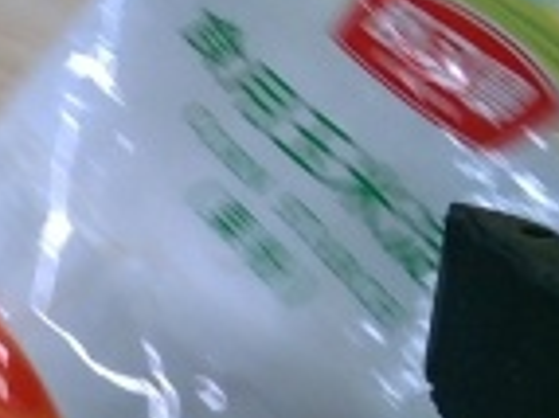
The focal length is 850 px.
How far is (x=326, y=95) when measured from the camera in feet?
0.487

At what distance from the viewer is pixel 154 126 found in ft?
0.454

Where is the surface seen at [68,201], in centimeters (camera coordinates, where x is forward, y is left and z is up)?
(13.1, 3.4, 0.1)

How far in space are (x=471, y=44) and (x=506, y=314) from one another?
0.076 metres

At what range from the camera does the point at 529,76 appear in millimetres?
156

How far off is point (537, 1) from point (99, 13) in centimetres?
7.7

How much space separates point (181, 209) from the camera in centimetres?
13.5

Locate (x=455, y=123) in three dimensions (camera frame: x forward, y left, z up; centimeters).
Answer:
(15.1, -2.8, 1.5)

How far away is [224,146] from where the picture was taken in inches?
5.52

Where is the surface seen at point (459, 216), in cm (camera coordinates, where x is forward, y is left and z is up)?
(10.1, -1.9, -0.1)

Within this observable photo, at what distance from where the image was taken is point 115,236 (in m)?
0.131

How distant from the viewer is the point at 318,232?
139 mm

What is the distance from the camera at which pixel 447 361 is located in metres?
0.101

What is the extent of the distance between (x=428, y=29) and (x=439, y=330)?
7.0cm

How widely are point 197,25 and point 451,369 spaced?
0.075 m

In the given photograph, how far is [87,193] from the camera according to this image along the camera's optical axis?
13.2 centimetres
